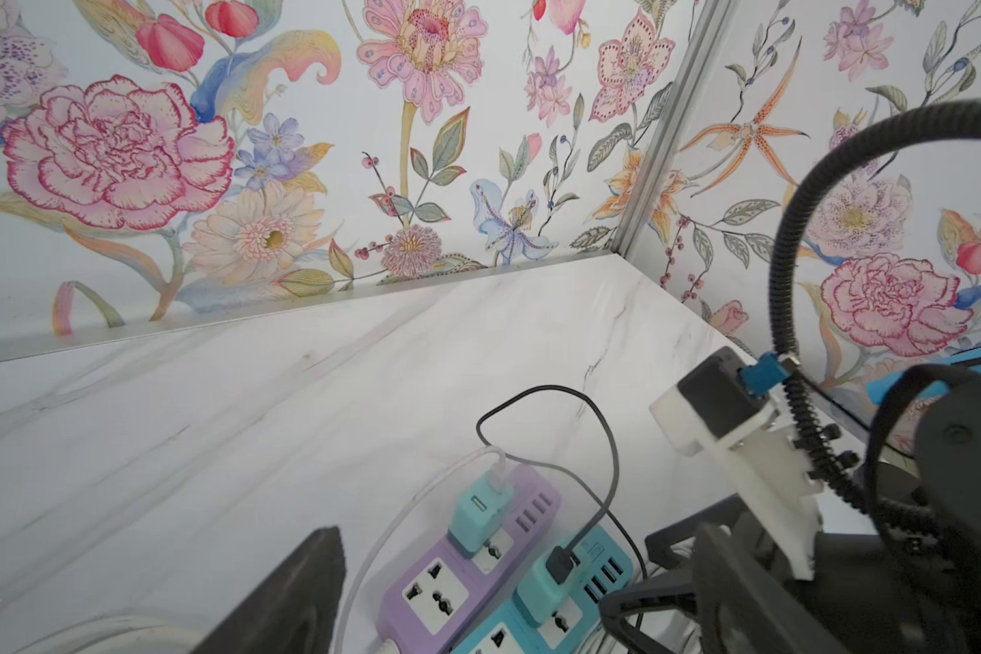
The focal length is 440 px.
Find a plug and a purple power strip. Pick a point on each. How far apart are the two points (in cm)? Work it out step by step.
Plug: at (483, 503), depth ≈ 30.4 cm
Purple power strip: at (449, 582), depth ≈ 30.0 cm
Gap across the image ≈ 5.4 cm
Depth gap = 30.4 - 30.0 = 0.4 cm
Straight-line distance = sqrt(gap across the image^2 + depth gap^2) = sqrt(5.4^2 + 0.4^2) = 5.4 cm
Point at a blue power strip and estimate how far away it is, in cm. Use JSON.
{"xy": [506, 650], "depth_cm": 27.6}
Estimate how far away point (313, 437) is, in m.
0.391
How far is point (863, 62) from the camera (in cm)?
58.6
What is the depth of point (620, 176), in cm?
82.1
